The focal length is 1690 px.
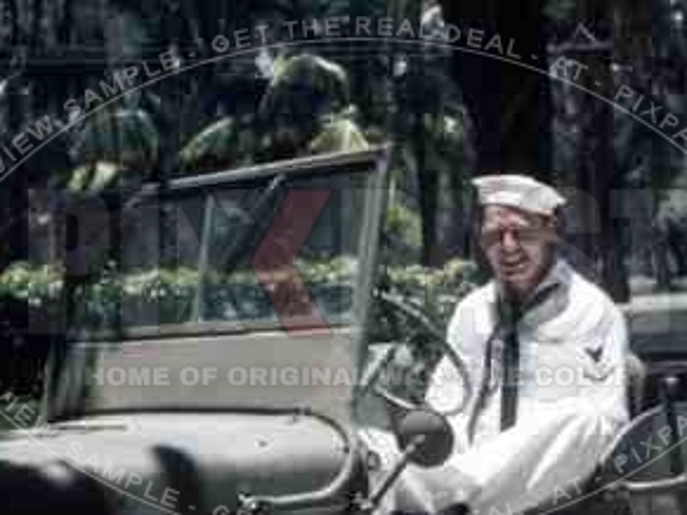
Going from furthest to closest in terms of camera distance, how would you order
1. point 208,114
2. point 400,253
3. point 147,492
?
point 208,114 → point 400,253 → point 147,492

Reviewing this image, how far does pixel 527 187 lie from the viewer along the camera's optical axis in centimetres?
521

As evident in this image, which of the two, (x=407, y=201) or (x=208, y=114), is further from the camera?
(x=208, y=114)

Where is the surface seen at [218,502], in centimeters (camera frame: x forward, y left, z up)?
(423, 31, -61)

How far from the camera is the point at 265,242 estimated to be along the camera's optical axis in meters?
4.91

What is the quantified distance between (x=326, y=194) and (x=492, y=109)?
6.89 metres

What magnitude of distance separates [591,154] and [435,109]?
11.6m

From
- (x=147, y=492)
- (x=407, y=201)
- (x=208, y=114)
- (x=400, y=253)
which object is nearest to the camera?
(x=147, y=492)

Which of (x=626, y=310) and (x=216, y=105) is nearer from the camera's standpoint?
(x=626, y=310)

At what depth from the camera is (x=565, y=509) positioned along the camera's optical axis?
4.75m

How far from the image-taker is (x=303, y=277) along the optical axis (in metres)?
4.84

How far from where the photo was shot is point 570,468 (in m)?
4.76

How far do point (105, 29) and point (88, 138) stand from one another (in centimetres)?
870

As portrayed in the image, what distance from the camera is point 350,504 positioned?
4426mm

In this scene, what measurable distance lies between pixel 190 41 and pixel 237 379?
29.9 metres

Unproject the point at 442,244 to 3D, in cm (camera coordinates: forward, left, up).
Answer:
(770, -45, 6)

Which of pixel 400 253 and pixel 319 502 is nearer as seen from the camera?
pixel 319 502

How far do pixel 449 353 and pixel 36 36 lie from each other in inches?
1083

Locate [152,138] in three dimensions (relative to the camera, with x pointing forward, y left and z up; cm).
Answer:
(2655, 300, 187)

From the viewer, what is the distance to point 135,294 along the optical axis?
5.19 m

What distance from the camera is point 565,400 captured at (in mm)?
5016

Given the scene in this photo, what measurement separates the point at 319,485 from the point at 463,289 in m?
5.37

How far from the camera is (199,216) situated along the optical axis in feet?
16.7
